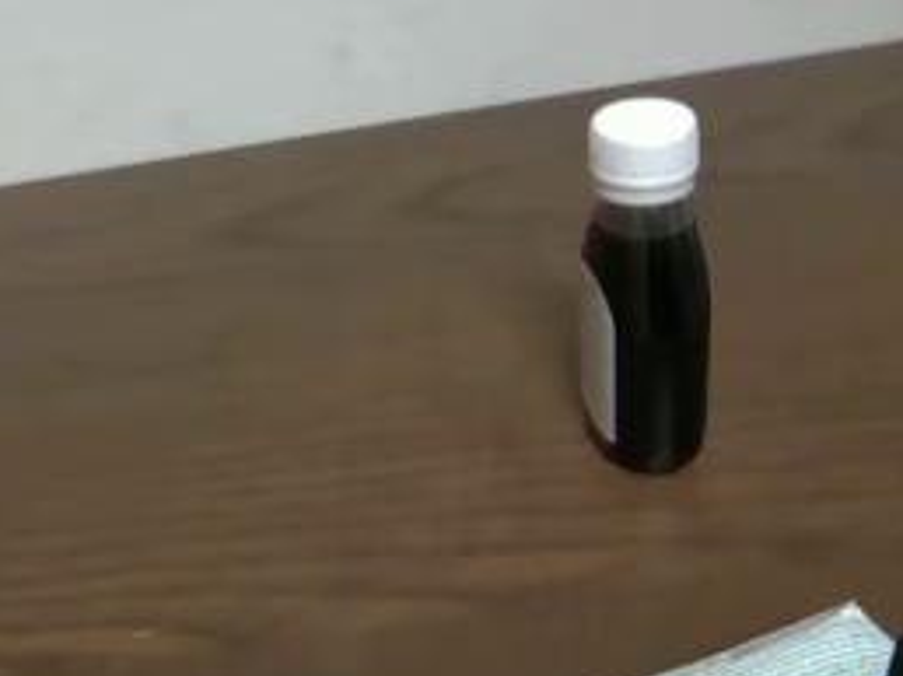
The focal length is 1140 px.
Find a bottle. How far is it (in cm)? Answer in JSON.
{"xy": [645, 302], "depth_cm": 32.9}
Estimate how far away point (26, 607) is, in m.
0.35
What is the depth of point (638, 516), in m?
0.34
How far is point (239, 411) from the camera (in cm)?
41.9
